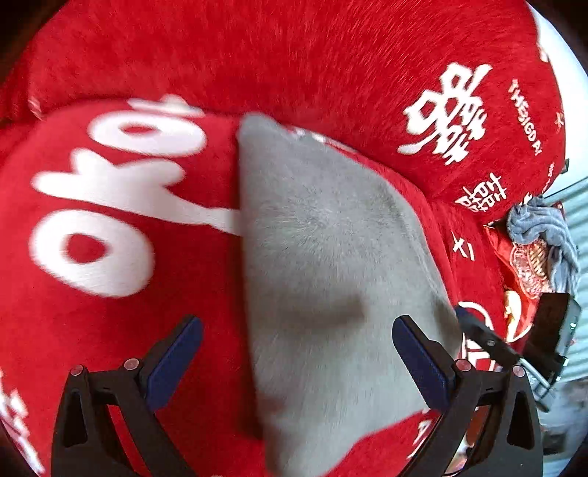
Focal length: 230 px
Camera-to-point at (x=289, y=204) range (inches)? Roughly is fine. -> Close to 7 in.
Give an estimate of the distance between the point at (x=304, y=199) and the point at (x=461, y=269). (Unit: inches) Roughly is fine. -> ~17 in
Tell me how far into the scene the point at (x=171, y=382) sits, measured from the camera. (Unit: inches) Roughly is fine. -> I'd estimate 3 in.
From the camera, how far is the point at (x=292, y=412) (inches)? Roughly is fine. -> Somewhere near 4 in.
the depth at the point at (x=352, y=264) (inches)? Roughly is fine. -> It's roughly 6 in from the lens.
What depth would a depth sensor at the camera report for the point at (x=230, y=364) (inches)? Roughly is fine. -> 5 in or so.
